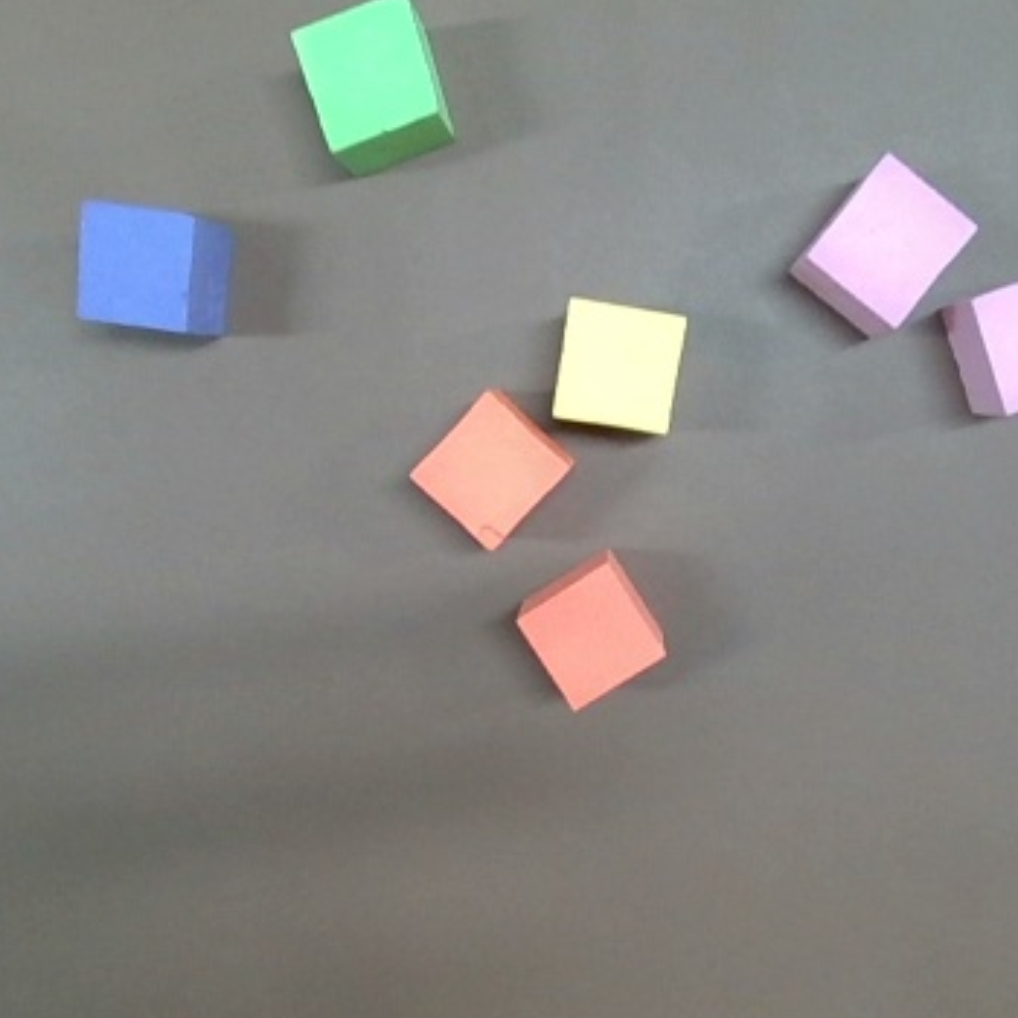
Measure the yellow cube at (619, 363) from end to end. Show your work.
True span ~ 5.9 cm
Opposite edges: (611, 424), (628, 306)
Span in the image = sqrt((628 - 611)**2 + (424 - 306)**2) = 119 px
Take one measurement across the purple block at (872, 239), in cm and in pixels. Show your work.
True span ~ 5.8 cm
Opposite edges: (839, 213), (929, 286)
Span in the image = sqrt((929 - 839)**2 + (286 - 213)**2) = 116 px
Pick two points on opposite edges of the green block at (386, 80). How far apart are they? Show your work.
True span ~ 6.4 cm
Opposite edges: (314, 106), (434, 64)
Span in the image = sqrt((434 - 314)**2 + (106 - 64)**2) = 127 px
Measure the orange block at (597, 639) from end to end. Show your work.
True span ~ 6.4 cm
Opposite edges: (560, 580), (623, 681)
Span in the image = sqrt((623 - 560)**2 + (681 - 580)**2) = 119 px
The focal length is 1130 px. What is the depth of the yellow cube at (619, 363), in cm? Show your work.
Distance from the camera = focal length * true span / span in the image = 1130 * 5.9 / 119 = 56.0 cm
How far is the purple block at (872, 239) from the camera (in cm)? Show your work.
Distance from the camera = focal length * true span / span in the image = 1130 * 5.8 / 116 = 56.5 cm
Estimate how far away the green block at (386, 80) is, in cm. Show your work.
Distance from the camera = focal length * true span / span in the image = 1130 * 6.4 / 127 = 56.9 cm
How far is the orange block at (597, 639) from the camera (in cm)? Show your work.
Distance from the camera = focal length * true span / span in the image = 1130 * 6.4 / 119 = 60.8 cm
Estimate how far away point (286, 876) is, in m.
0.70
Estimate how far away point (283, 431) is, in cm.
65.1
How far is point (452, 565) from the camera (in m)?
0.66
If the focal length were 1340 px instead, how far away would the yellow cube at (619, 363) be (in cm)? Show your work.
Distance from the camera = focal length * true span / span in the image = 1340 * 5.9 / 119 = 66.4 cm
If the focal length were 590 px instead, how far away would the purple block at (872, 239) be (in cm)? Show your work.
Distance from the camera = focal length * true span / span in the image = 590 * 5.8 / 116 = 29.5 cm
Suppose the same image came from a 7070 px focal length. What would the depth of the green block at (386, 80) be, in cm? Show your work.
Distance from the camera = focal length * true span / span in the image = 7070 * 6.4 / 127 = 356.3 cm
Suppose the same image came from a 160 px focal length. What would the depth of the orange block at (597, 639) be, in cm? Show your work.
Distance from the camera = focal length * true span / span in the image = 160 * 6.4 / 119 = 8.6 cm
